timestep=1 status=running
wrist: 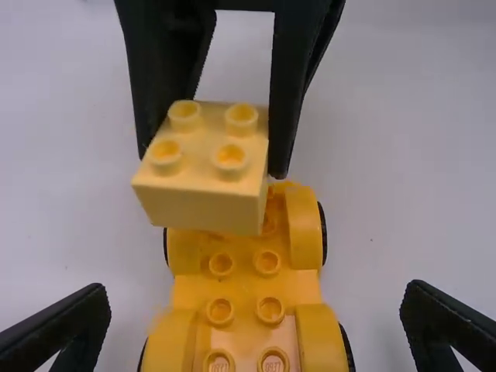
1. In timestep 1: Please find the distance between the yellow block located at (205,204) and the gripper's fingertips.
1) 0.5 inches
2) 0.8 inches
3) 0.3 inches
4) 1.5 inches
4
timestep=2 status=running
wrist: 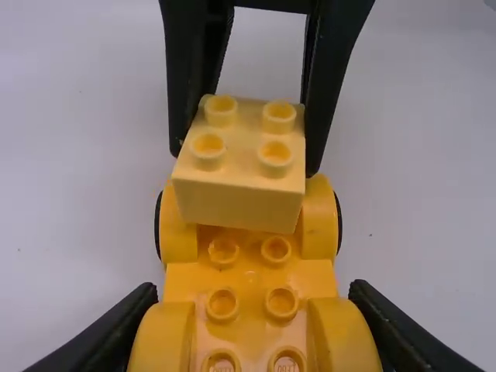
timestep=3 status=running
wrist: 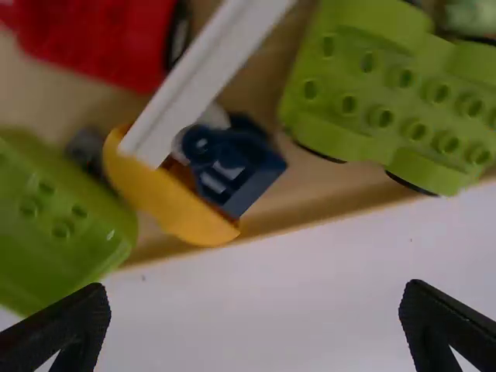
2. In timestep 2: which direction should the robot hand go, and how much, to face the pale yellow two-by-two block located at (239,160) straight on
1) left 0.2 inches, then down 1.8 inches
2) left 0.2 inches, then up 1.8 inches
2
